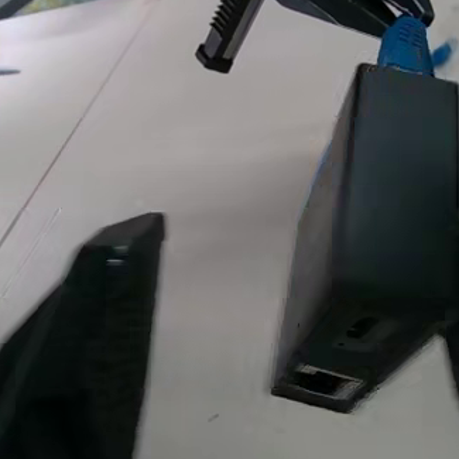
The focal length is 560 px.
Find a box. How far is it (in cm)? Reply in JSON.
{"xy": [377, 222], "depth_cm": 8.1}
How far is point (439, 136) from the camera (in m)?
0.09
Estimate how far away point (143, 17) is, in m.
0.65
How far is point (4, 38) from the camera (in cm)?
73.6
